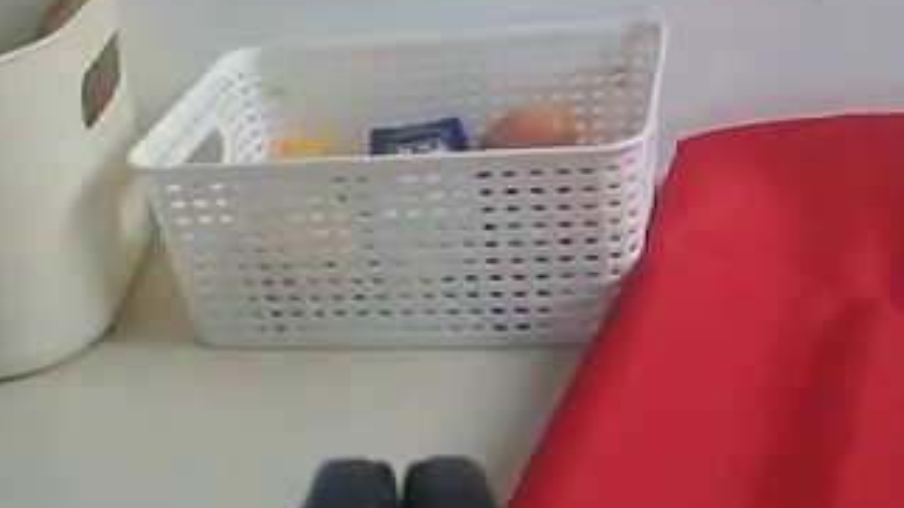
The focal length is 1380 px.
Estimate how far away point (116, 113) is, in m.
0.634
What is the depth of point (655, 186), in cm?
59.7
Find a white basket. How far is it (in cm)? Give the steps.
Position in the image: (481, 245)
Endpoints: (150, 194), (653, 182)
Span in the image = sqrt((653 - 150)^2 + (194 - 182)^2) = 503 px
Actual span: about 20.2 cm
Distance = focal length * actual span / span in the image = 1380 * 20.2 / 503 = 55.4 cm
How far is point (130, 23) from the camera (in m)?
0.704
